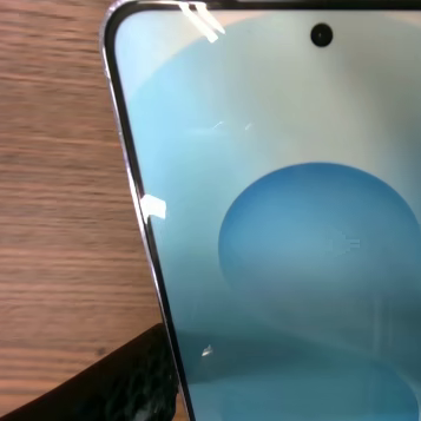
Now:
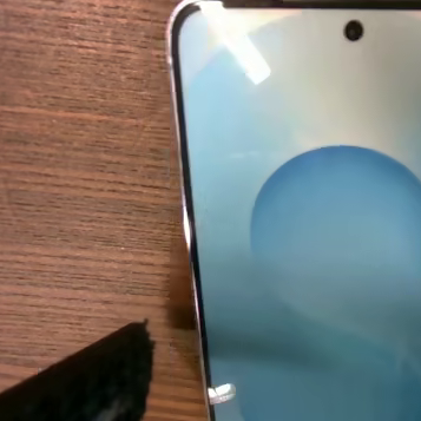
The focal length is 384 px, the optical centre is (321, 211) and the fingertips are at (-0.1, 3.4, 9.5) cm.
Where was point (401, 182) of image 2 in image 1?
[381, 196]
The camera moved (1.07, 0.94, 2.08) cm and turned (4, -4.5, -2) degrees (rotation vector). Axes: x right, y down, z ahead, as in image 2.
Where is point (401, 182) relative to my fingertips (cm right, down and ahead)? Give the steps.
In image 1: (381, 196)
Lens distortion: small
Corrected for the turn = (381, 196) rotated by (-4, 4.5, 2) degrees = (412, 225)
Shift in y = 225 − 182 = 43 px
Pixels from centre = 225 − 211 = 14 px
Depth = (focal length × move down − pixels from centre × move ahead) / shift = (384 × 0.94 − 14 × 2.08) / 43 = (360.96 − 29.12) / 43 = 331.84 / 43 = 7.7 cm
Right of the camera = (x − centre x) × depth / focal length = (401 − 321) × 7.7 / 384 = 1.6 cm
Down from the camera = (y − centre y) × depth / focal length = (182 − 211) × 7.7 / 384 = -0.6 cm
Offset = (right, down, depth) − fingertips = (1.6, -0.6, 7.7) − (-0.1, 3.4, 9.5) = (1.7, -4.0, -1.8) cm
Would the fingertips close on that exact spot? no
